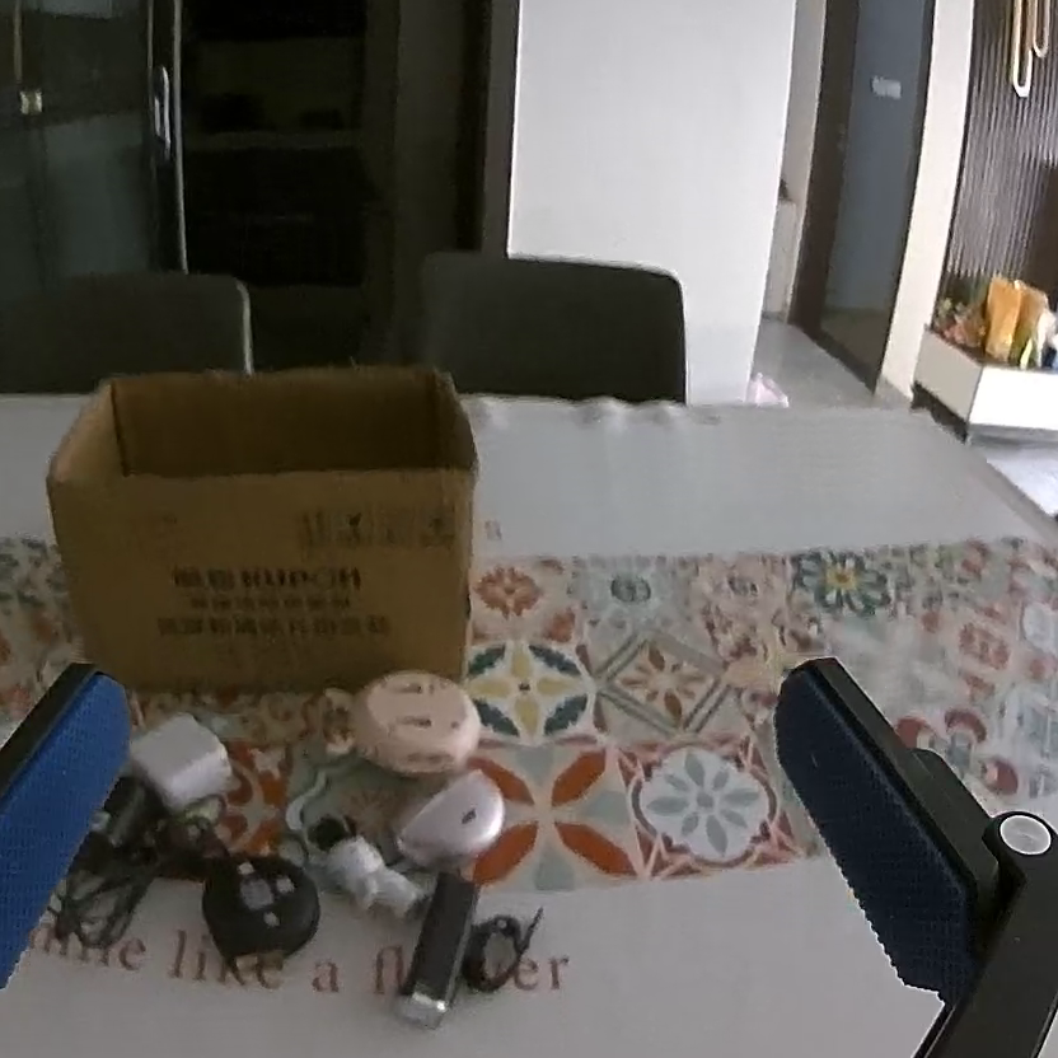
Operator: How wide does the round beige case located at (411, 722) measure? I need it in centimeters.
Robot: 7.1 cm.
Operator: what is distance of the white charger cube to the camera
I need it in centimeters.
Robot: 36.7 cm.
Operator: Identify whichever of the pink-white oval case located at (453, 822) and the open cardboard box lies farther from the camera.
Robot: The open cardboard box.
